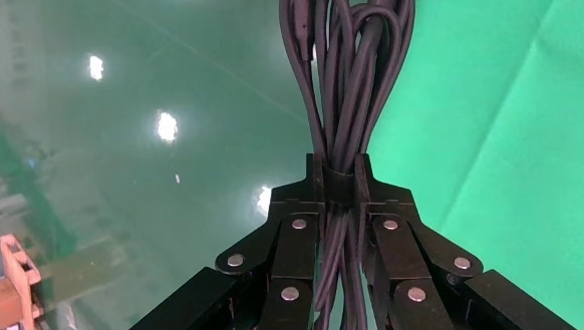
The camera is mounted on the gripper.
> What's the spatial distance between point (461, 286) and point (238, 272)?
(a) 4 inches (b) 2 inches
b
> what depth is point (238, 272) at
(a) 14 inches (b) 4 inches (c) 8 inches
b
> Please report the distance between the lens and point (233, 256).
(a) 14 inches (b) 4 inches (c) 8 inches (d) 26 inches
b
> From the camera's point of view, is point (461, 286) more than 8 inches away?
(a) No (b) Yes
a
> Which of point (426, 314) and point (265, 263) is at the greater distance from the camera?
(a) point (265, 263) (b) point (426, 314)
a
